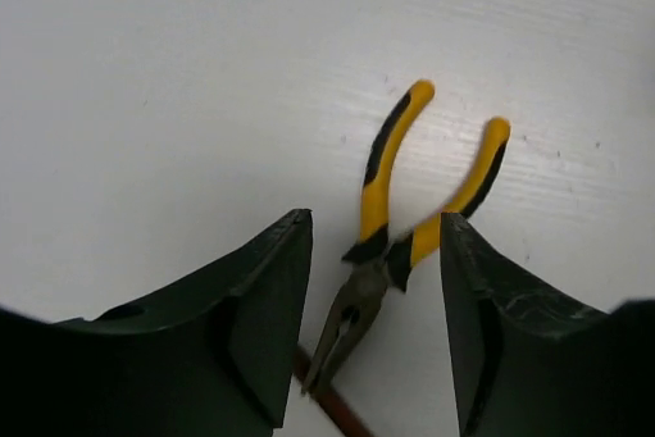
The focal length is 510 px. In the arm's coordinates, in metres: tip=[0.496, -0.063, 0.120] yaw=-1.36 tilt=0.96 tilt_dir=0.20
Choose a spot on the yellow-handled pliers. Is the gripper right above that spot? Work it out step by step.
Yellow-handled pliers: at (382, 263)
Spot straight below the gripper: (378, 215)
Offset right in the image: about 0.002 m
Offset up in the image: about -0.023 m
Image right, in the arm's axes = (cos(yaw), sin(yaw)) = (cos(-1.36), sin(-1.36)) = (0.209, -0.978)
Image up, in the arm's axes = (-sin(yaw), cos(yaw)) = (0.978, 0.209)
Move = offset right * image right + offset up * image up = 0.002 * (0.209, -0.978) + (-0.023) * (0.978, 0.209) = (-0.022, -0.007) m
Goal = tip + move = (0.496, -0.063) + (-0.022, -0.007) = (0.474, -0.070) m
Distance to move = sqrt((-0.022)^2 + (-0.007)^2) = 0.023 m
Lined up (within 0.02 m)? 0.023 >= 0.02, so no
